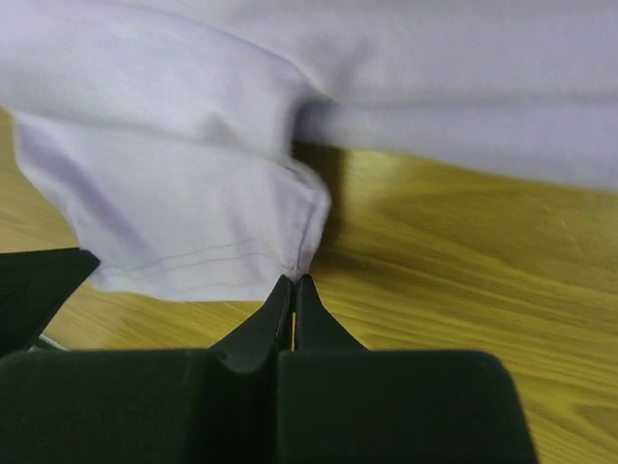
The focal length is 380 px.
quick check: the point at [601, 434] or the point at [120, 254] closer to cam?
the point at [601, 434]

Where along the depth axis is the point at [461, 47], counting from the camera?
9.2 centimeters

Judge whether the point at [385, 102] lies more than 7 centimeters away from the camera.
yes

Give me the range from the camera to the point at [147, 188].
18.8 centimeters

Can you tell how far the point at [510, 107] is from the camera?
9.5 centimeters

